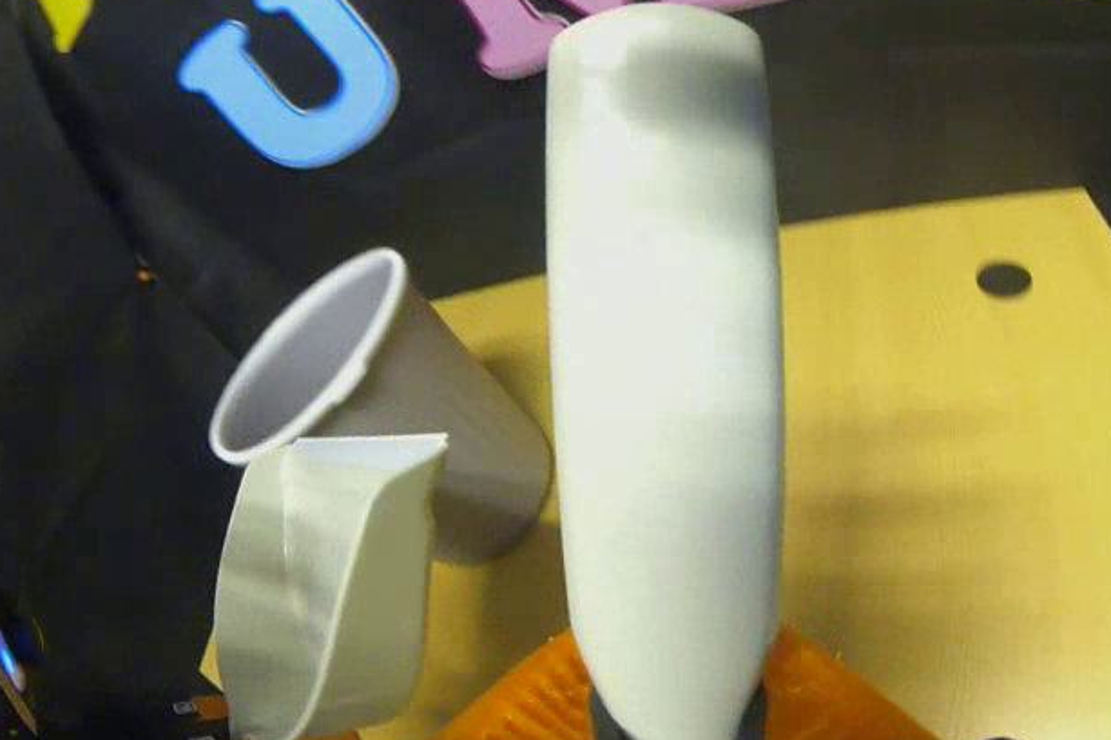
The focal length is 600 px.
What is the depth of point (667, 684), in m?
0.091
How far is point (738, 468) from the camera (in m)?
0.086
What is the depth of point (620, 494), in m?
0.087
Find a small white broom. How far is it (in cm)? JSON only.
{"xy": [666, 405], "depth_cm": 8.3}
